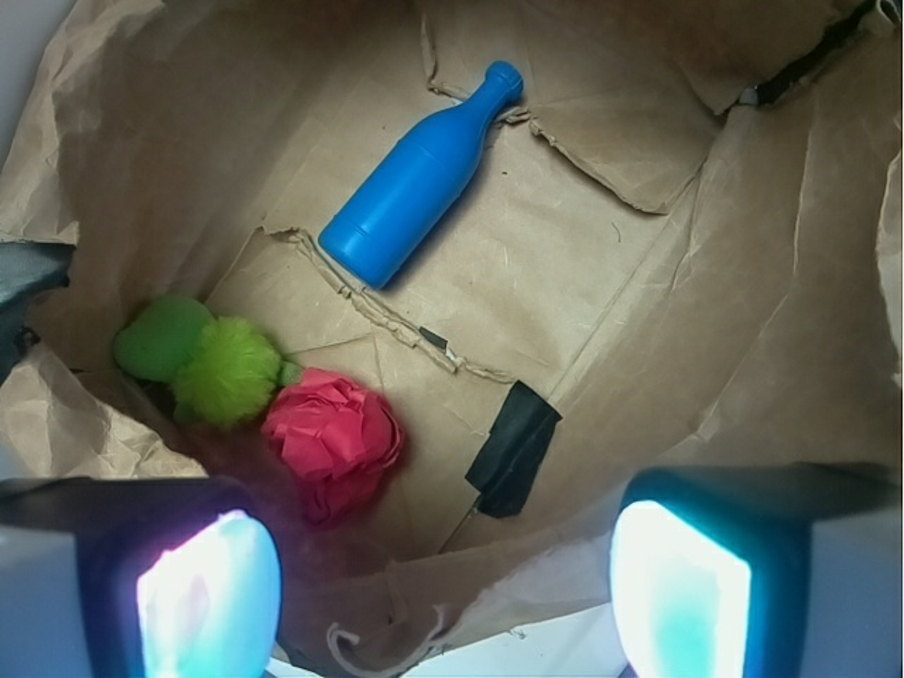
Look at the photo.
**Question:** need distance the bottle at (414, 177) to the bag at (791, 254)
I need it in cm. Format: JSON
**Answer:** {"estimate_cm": 13.3}

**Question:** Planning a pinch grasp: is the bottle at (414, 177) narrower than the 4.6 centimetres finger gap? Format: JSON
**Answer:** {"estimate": true}

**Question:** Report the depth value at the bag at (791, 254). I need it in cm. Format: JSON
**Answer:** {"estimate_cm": 13.7}

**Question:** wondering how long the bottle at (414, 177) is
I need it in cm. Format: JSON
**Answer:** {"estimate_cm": 11.0}

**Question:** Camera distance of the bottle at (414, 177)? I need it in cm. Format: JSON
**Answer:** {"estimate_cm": 18.4}

